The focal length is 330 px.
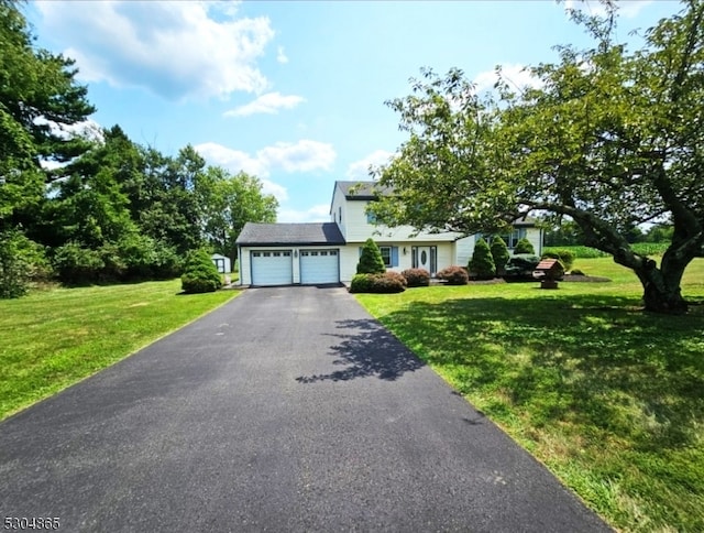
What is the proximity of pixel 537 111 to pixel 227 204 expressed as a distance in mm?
35887

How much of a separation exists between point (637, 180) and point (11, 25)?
17332mm

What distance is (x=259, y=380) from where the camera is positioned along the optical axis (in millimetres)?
4922

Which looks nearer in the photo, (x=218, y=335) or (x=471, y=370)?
(x=471, y=370)

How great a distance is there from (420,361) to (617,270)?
77.1 ft

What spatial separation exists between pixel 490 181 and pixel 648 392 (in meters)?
4.95

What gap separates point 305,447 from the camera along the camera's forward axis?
312 cm

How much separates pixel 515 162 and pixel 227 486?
7.85 metres

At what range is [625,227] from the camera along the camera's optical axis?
10.6 m

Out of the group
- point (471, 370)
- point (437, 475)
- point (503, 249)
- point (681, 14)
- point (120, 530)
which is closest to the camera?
point (120, 530)

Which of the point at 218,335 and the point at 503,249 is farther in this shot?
the point at 503,249

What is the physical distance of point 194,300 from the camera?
1371 centimetres

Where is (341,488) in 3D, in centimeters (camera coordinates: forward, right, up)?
(255, -8, -173)

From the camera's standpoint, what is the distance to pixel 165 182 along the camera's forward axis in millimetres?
34250

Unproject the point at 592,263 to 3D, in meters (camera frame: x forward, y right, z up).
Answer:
(28.73, 21.16, 0.24)

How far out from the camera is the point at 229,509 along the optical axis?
2346 mm

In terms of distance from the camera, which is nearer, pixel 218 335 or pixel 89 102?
pixel 218 335

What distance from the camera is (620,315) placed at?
867 cm

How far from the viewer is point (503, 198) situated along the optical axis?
21.6ft

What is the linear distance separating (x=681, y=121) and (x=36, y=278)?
27.4 m

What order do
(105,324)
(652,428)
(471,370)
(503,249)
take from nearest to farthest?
(652,428)
(471,370)
(105,324)
(503,249)

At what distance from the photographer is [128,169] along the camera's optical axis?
30375mm

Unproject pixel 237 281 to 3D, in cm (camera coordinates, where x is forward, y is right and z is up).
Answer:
(2141, -754, -97)
